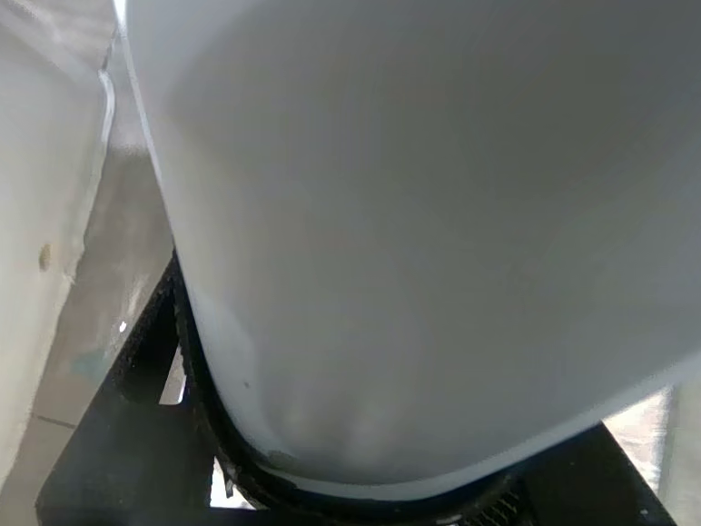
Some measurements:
From the camera, how far is point (104, 69)? Use centimeters. 40.3
Estimate the distance between the camera and point (93, 191). Use centimeters. 38.5
Check whether the distance from the camera to point (67, 131) exceeds 20 centimeters. Return a boolean. True
distance point (83, 338) and point (44, 312)
Use centimeters. 3.1
what is distance of point (44, 312) to the camera
Use centimeters. 34.9
What is the distance between point (104, 69) and point (67, 131), measured point to point? Use centimeters. 7.7
